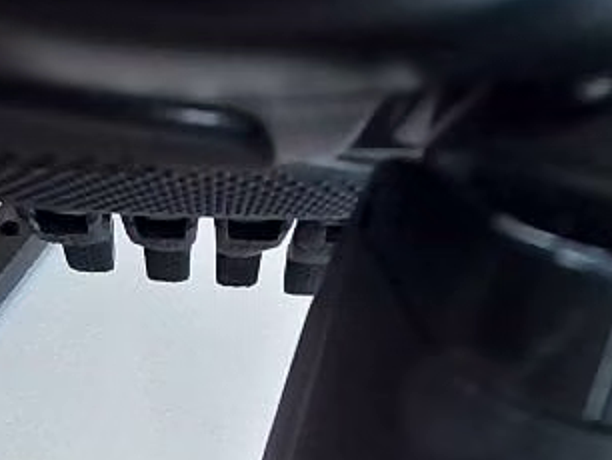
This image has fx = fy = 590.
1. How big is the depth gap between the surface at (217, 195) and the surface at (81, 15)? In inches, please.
1.1 inches.
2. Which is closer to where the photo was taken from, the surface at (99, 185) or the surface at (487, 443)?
The surface at (487, 443).
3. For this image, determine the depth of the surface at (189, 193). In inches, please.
2.9 inches.
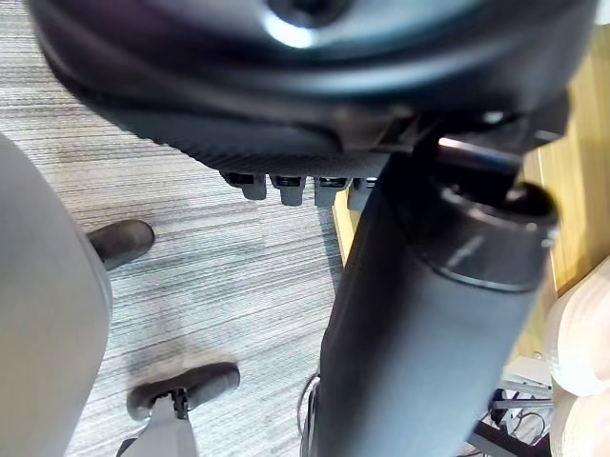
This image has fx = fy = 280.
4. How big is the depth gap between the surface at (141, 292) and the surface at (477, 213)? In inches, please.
17.9 inches.
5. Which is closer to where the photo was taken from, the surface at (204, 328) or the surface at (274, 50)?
The surface at (274, 50).
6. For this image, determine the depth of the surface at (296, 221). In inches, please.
24.3 inches.
